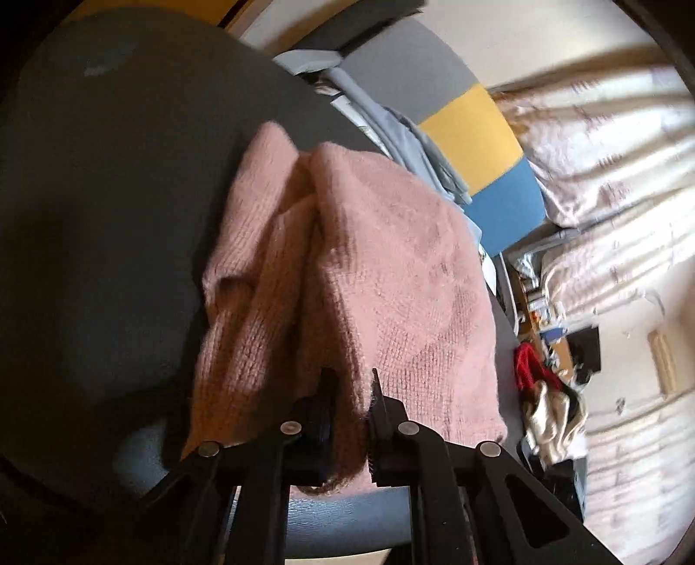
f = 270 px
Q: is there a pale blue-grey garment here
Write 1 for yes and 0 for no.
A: 1
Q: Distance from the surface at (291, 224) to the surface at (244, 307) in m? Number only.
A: 0.057
